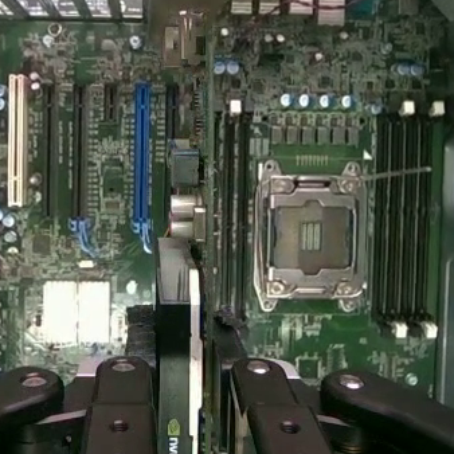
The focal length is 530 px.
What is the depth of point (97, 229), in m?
0.356
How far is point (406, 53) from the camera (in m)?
0.359
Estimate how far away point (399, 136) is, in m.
0.355
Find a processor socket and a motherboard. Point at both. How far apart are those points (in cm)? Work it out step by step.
Processor socket: pixel (310, 218), depth ≈ 35.7 cm
Motherboard: pixel (278, 144), depth ≈ 35.7 cm
Gap in the image plane ≈ 5.4 cm
Depth gap = 35.7 − 35.7 = 0.0 cm
Total distance = √(gap in the image plane² + depth gap²) = √(5.4² + 0.0²) = 5.4 cm
